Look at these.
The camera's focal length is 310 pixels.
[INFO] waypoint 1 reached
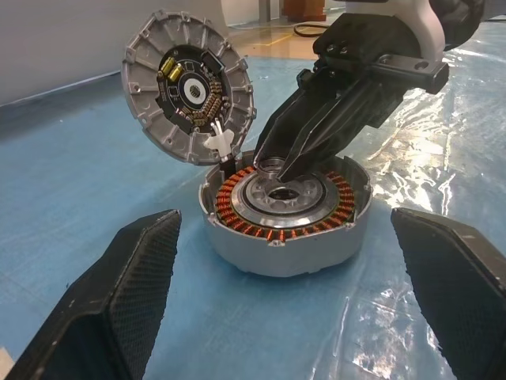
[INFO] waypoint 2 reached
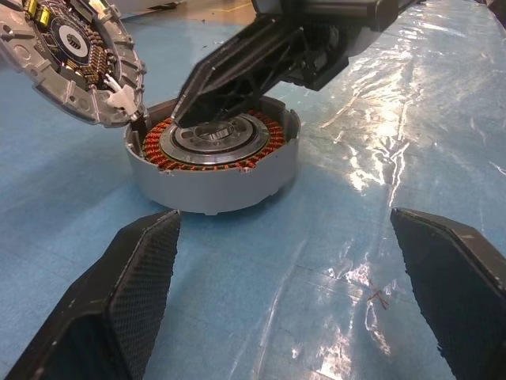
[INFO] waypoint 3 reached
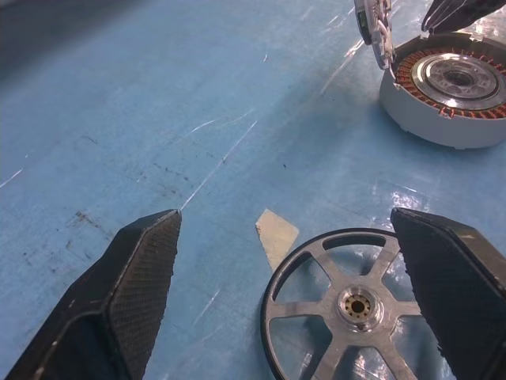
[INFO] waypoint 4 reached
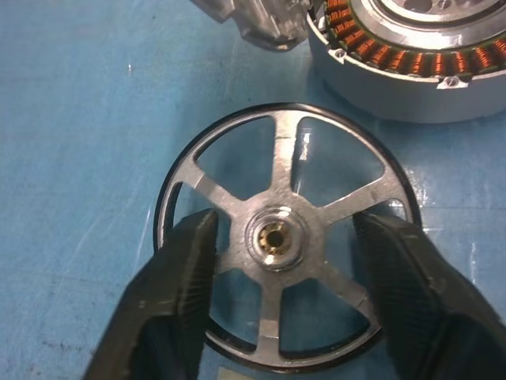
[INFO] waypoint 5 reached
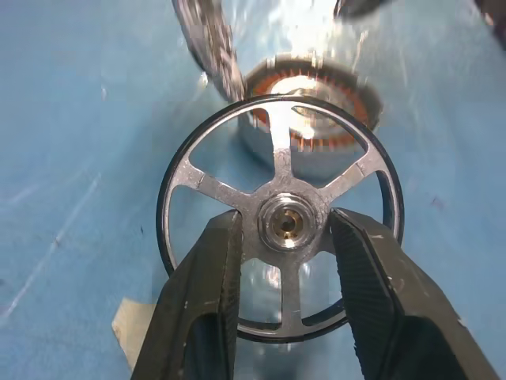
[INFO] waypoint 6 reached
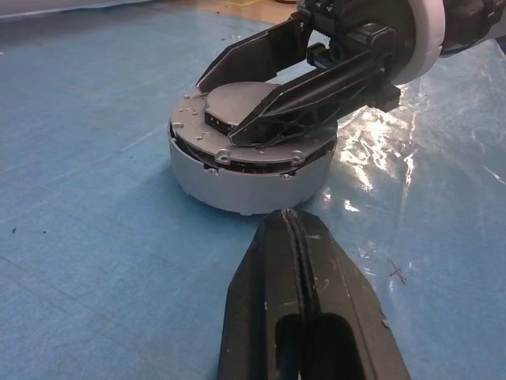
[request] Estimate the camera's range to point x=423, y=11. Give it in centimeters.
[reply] Approximately 13.9 centimeters.
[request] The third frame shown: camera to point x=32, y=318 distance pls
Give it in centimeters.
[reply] Approximately 16.7 centimeters.
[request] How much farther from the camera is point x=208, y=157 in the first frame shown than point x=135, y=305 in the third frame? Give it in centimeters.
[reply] 12.1 centimeters.
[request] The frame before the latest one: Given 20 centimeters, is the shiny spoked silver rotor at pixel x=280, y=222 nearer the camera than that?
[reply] Yep.
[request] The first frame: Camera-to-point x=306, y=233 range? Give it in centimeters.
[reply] Approximately 14.9 centimeters.
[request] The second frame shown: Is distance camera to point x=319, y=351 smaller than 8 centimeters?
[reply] Nope.
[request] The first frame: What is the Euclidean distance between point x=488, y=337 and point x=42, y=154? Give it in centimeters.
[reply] Approximately 36.6 centimeters.
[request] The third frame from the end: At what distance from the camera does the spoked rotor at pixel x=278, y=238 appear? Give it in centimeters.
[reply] Approximately 9.9 centimeters.
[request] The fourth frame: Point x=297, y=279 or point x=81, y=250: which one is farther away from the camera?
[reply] Point x=81, y=250.
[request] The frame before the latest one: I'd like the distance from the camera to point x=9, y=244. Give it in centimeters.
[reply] Approximately 16.0 centimeters.
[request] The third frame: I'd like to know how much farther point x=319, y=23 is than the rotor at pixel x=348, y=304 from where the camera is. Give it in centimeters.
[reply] Approximately 18.0 centimeters.
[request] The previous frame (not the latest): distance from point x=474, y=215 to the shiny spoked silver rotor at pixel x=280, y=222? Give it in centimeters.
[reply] Approximately 17.9 centimeters.
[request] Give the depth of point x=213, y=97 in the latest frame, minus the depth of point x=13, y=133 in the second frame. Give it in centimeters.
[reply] -6.9 centimeters.
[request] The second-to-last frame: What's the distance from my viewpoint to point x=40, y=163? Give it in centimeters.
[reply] Approximately 19.1 centimeters.
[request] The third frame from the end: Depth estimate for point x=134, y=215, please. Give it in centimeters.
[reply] Approximately 14.4 centimeters.
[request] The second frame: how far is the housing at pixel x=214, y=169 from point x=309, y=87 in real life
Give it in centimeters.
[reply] Approximately 6.6 centimeters.
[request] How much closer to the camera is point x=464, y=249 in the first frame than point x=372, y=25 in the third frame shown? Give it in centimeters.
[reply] 9.9 centimeters.
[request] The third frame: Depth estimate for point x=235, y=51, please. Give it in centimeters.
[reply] Approximately 28.7 centimeters.
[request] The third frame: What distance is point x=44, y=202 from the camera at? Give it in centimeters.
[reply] Approximately 21.0 centimeters.
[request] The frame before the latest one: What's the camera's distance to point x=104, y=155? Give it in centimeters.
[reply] Approximately 20.0 centimeters.
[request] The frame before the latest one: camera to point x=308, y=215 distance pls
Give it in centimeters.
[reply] Approximately 9.8 centimeters.
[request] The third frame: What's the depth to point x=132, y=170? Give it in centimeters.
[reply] Approximately 21.9 centimeters.
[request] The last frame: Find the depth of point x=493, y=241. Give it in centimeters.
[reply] Approximately 17.2 centimeters.
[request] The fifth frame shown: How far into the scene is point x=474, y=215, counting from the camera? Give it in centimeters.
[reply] Approximately 20.8 centimeters.
